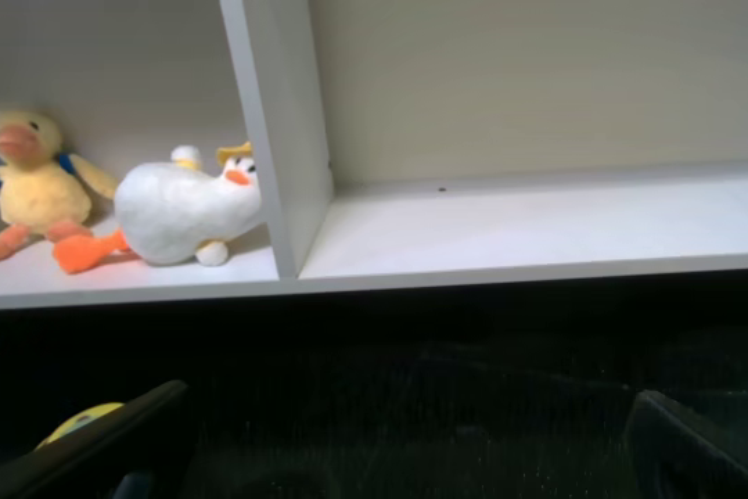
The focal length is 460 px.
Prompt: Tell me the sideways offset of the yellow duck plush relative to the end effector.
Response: 33 cm left

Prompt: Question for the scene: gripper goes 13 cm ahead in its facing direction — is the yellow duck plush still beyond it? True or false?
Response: true

